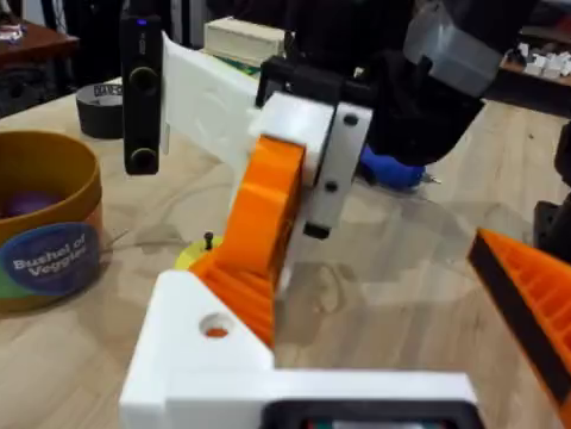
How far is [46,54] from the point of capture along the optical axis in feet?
4.25

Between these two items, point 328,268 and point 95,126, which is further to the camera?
point 95,126

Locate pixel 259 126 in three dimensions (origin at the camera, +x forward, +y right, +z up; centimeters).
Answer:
(18.9, -1.1, 3.8)

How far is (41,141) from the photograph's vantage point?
1.265ft

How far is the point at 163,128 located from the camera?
336 mm

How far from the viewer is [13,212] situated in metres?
0.38

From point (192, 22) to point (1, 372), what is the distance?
8.435 ft

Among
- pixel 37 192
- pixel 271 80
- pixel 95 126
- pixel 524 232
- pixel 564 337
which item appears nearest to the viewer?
pixel 564 337

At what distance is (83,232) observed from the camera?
0.34 meters

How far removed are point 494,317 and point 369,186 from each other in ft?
0.74

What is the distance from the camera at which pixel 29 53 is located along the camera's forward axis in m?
1.25

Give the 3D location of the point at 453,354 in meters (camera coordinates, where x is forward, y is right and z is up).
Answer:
(0.358, 0.138, -0.114)

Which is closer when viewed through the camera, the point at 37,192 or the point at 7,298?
the point at 7,298

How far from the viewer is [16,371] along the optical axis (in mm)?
302

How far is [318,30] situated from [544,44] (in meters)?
1.82

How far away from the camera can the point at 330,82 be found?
22.6 cm

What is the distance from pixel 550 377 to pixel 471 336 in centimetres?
26.4

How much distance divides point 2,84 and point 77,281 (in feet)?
12.50

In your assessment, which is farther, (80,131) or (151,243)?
(80,131)

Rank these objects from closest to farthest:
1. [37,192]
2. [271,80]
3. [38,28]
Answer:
[271,80] → [37,192] → [38,28]

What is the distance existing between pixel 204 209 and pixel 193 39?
2389mm

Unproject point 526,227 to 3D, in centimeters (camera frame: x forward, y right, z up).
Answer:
(53.0, 28.9, -1.5)

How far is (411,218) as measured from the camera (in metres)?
0.52
